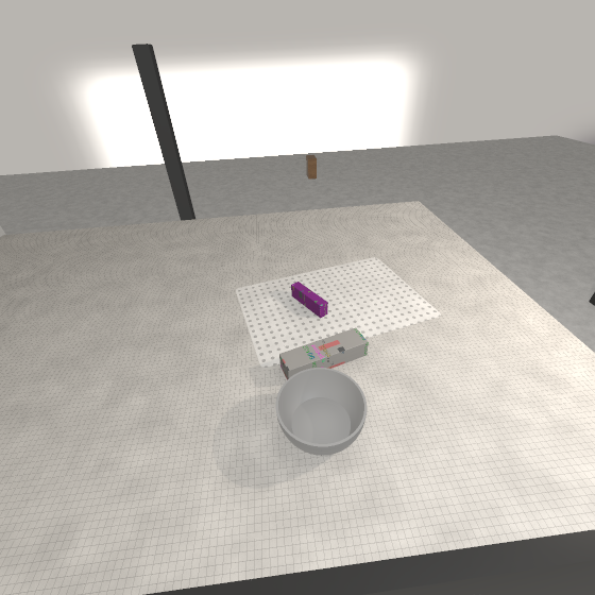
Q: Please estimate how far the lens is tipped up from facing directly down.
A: 53°
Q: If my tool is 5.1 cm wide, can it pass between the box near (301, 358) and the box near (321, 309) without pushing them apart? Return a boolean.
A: True
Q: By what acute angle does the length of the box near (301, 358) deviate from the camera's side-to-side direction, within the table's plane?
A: 23°
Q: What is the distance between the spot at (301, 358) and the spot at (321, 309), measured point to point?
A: 16.0 cm
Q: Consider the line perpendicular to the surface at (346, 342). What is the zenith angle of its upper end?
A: 1°
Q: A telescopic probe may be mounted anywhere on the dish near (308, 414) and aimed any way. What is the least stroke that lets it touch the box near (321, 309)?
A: 19.1 cm
